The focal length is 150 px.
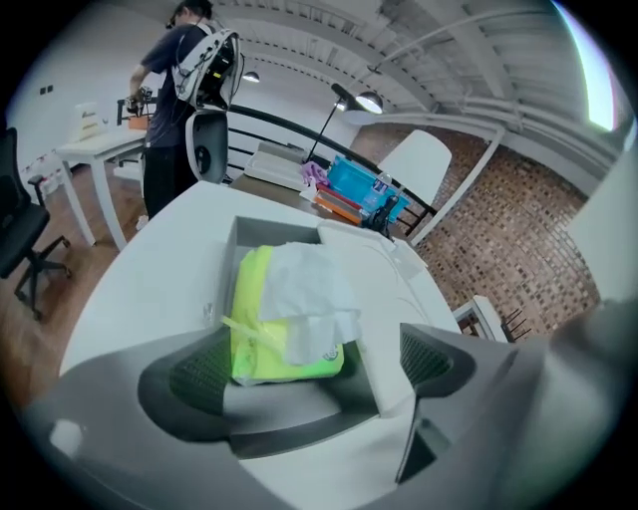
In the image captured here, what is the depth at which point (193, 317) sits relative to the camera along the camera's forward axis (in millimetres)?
135

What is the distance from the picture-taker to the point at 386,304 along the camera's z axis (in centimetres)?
17.1

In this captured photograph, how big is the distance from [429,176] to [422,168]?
0.108 ft

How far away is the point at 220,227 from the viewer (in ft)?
0.783

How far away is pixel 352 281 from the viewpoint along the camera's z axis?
17.4 centimetres

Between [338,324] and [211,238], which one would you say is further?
[211,238]

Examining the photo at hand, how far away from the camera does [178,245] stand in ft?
0.577

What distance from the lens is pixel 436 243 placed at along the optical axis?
1778 mm

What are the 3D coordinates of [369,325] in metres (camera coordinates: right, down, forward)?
(0.051, 0.068, 0.139)

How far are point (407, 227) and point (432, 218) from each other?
0.412 meters

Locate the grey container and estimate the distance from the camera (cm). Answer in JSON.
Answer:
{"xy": [264, 230], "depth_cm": 21.5}

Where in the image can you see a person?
(171, 108)

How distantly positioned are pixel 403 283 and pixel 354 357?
0.494ft

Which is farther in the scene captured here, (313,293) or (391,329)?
(391,329)

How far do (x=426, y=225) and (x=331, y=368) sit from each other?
8.008 ft

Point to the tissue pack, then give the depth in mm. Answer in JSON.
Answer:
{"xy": [283, 320], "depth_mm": 102}

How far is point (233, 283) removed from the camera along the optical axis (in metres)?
0.180

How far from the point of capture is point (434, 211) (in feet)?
5.986

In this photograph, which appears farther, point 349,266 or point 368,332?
point 349,266

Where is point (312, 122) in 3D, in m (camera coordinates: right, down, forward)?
(-0.177, -3.910, 3.499)
